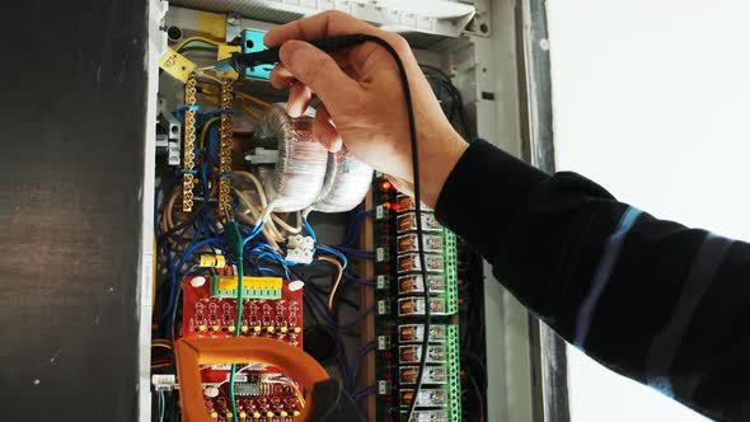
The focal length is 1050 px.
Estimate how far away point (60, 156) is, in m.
0.776
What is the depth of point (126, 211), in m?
0.790
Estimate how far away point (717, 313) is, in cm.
69.9
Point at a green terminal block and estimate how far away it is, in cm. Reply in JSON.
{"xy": [450, 273], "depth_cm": 110.1}
